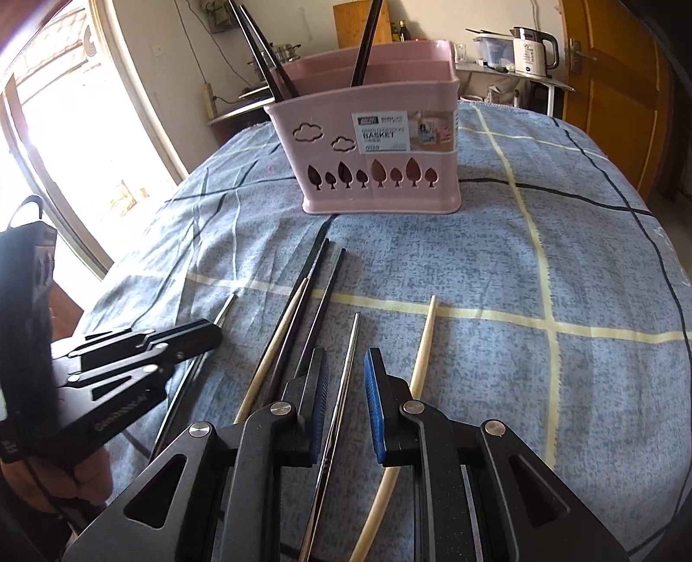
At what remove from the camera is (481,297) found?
147 mm

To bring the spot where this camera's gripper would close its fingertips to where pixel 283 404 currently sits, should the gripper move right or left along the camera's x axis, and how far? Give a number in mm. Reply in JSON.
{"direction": "left", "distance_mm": 21}

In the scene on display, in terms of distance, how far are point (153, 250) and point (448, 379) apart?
36.3 cm

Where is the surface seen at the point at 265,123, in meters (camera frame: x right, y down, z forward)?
(-0.188, -0.396, 0.523)

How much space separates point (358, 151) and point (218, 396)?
199 mm

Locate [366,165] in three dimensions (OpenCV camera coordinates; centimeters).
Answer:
(1.7, -9.8, 19.3)

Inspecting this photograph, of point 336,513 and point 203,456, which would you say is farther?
point 336,513

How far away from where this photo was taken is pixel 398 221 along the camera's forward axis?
202mm

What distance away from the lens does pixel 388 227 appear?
201mm

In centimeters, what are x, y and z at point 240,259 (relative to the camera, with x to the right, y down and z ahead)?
(-9.2, -2.8, 22.3)

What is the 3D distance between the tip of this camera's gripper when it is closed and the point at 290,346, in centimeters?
4.4

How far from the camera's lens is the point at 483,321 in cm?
13.7

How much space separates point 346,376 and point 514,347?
9.5 centimetres

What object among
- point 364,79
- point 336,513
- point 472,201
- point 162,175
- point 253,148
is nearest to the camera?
point 336,513

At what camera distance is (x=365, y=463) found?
0.109m

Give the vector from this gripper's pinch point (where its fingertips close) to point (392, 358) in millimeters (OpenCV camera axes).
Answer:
(25, 0, 11)

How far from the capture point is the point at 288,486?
108 millimetres

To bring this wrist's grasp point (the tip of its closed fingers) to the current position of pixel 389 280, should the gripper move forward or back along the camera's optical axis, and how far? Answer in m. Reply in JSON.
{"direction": "forward", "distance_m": 0.043}

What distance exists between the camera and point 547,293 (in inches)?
5.30

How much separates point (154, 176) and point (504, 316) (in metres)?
1.795

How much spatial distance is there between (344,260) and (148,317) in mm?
197

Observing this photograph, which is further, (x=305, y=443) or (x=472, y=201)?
(x=472, y=201)

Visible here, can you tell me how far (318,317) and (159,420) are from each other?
0.142m

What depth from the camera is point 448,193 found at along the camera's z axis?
0.194m

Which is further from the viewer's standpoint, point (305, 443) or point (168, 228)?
point (168, 228)

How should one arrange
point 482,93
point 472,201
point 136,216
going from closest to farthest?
point 472,201 < point 482,93 < point 136,216

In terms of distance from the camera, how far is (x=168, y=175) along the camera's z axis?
1146 millimetres
